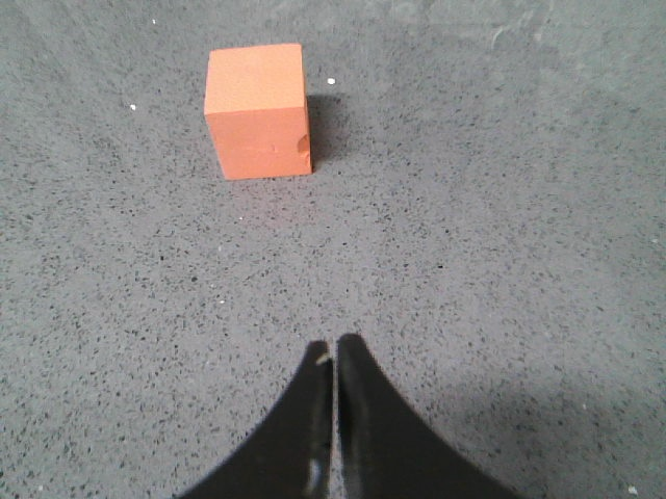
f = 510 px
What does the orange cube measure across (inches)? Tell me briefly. Looks like 2.4 inches.
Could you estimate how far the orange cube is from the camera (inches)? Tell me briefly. 11.8 inches from the camera.
